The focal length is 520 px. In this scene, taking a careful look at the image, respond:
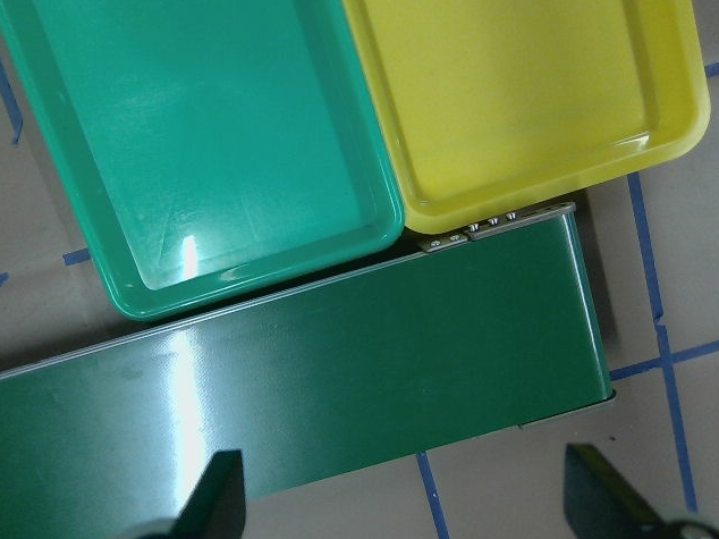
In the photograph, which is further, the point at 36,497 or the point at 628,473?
the point at 628,473

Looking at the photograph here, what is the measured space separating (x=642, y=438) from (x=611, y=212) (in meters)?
0.22

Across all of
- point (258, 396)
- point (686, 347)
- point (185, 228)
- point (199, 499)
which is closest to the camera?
point (199, 499)

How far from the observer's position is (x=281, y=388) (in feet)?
1.33

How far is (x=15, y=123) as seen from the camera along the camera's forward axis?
43.0 centimetres

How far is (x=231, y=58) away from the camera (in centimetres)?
41.9

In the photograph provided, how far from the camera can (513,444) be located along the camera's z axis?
489 millimetres

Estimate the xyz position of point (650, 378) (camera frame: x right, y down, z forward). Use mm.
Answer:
(268, 100, 479)

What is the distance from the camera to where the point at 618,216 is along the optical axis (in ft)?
1.48

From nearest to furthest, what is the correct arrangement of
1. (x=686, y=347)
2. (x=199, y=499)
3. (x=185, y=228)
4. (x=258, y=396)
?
(x=199, y=499) → (x=258, y=396) → (x=185, y=228) → (x=686, y=347)

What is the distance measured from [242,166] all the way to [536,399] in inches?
11.89

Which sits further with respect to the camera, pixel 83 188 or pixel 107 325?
pixel 107 325

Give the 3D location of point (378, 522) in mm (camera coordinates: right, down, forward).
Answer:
(18, 242, 502)

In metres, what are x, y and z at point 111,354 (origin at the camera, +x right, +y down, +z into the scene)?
(-0.188, 0.064, 0.400)

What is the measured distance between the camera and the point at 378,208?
0.43 m

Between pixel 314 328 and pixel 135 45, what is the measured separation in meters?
0.27

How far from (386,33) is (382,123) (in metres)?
0.08

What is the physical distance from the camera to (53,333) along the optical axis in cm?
46.4

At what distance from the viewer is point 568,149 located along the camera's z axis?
438mm

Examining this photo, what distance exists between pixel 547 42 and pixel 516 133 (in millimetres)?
75

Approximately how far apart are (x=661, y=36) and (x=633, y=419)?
13.15 inches

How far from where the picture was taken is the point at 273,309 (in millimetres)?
394
